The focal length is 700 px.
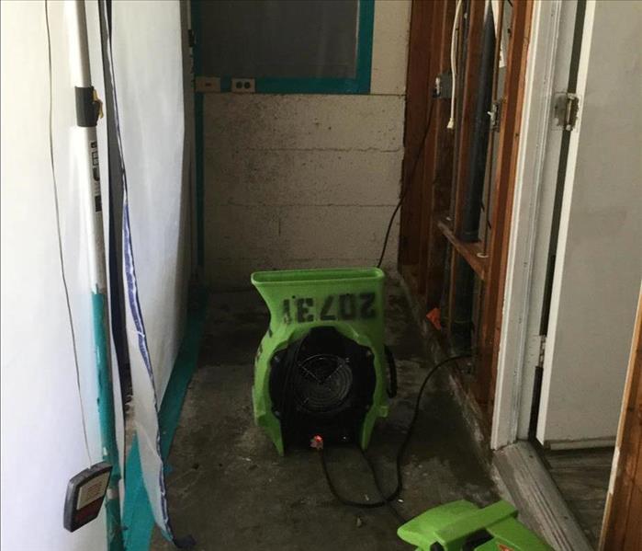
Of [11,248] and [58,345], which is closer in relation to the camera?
[11,248]

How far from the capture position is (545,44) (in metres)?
1.84

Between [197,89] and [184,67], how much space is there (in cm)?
39

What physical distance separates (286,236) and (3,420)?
277 centimetres

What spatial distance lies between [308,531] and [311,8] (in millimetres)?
2488

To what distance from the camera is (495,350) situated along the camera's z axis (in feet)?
7.21

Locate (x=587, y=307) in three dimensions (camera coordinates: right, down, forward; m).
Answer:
(0.77, 0.09, 2.01)

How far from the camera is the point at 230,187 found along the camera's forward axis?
12.0 feet

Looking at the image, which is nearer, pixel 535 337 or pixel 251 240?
pixel 535 337

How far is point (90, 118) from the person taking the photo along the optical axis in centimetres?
131

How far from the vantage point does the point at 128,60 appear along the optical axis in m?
1.88

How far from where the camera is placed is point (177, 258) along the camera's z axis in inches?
111

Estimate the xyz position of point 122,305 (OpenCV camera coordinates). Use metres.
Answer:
(-0.53, 0.08, 1.85)

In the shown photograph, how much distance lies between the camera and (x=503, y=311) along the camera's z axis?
2.11 metres

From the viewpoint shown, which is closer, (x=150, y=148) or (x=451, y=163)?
(x=150, y=148)

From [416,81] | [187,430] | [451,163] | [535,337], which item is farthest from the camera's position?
[416,81]

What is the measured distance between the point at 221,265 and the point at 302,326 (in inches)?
65.5

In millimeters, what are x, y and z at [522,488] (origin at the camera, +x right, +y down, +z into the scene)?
(591, 626, 2049)

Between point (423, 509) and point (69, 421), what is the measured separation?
1158 mm

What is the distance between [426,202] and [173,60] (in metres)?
1.36

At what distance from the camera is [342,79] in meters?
3.53

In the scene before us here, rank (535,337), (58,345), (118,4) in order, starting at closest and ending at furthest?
1. (58,345)
2. (118,4)
3. (535,337)

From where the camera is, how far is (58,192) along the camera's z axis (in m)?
1.26
